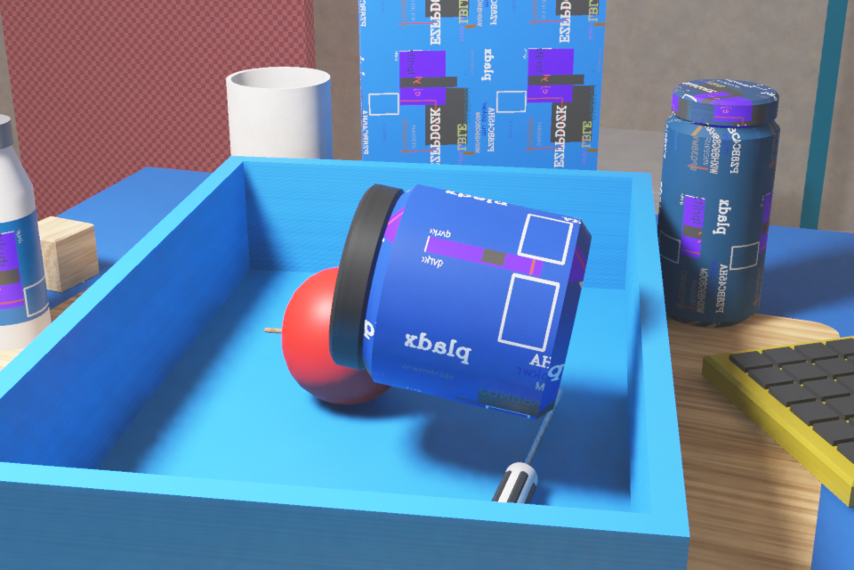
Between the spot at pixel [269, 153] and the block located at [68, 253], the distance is 0.146 m.
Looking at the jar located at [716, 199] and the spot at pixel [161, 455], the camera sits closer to the spot at pixel [161, 455].
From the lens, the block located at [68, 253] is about 0.721 m away.
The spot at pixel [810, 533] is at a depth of 0.485 m.
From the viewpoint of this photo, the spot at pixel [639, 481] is 0.446 m away.
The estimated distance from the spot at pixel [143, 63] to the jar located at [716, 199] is 2.196 m.
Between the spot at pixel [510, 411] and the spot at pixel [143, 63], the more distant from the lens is the spot at pixel [143, 63].
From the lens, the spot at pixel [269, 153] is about 0.776 m away.
